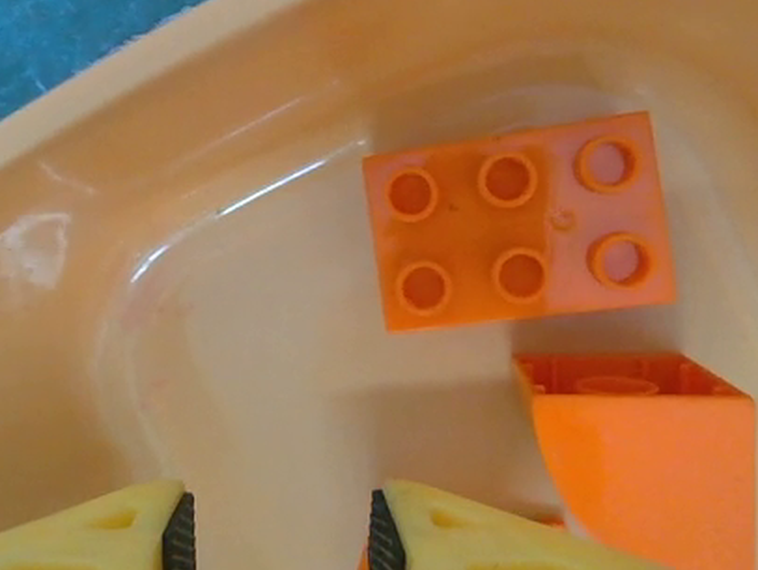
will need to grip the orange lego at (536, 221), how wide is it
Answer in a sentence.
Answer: The estimated width of the orange lego at (536, 221) is 31mm.
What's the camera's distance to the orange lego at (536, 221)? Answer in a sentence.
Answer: From where the picture was taken, the orange lego at (536, 221) is about 122mm away.
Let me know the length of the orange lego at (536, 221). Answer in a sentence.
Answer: The physical length of the orange lego at (536, 221) comes to roughly 47mm.
